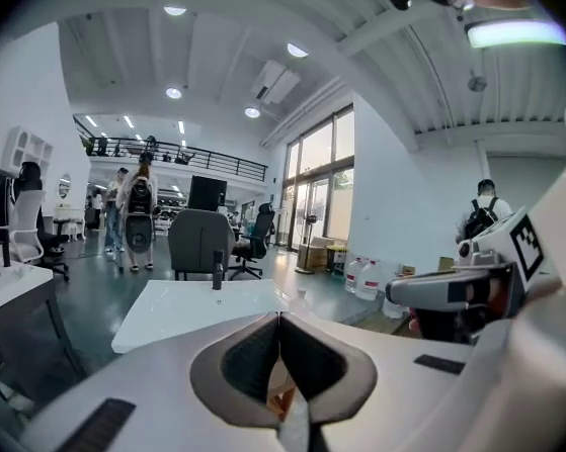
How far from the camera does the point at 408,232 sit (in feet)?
6.607

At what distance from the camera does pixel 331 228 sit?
3.784 m

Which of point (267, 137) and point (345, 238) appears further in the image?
point (267, 137)

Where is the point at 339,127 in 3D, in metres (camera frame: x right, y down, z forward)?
(1.590, -2.763, 3.787)

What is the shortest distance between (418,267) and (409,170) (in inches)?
60.80

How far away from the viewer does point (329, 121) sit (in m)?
4.144

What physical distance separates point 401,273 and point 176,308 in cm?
259.5

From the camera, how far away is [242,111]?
16.567 ft

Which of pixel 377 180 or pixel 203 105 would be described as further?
pixel 203 105

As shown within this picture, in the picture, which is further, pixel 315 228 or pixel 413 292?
pixel 315 228

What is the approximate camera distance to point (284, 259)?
3705 mm

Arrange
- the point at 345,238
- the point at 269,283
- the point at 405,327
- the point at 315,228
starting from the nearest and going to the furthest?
the point at 269,283, the point at 405,327, the point at 345,238, the point at 315,228

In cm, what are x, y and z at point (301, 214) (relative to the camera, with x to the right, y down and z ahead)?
(57.4, -35.3, 478.0)

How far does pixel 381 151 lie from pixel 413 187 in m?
0.965

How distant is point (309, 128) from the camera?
491.2 cm

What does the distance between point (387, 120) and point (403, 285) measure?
2.348 m

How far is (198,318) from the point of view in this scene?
1.258 ft

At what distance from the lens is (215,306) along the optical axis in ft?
1.541

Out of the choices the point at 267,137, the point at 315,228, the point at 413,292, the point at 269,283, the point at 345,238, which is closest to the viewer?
the point at 413,292

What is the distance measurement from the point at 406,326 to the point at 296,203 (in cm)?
431.9

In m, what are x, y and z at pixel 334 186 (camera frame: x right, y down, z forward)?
(1.350, -1.041, 3.863)

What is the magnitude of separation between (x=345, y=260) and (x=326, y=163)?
273.8 centimetres

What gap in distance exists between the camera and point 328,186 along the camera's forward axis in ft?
13.048
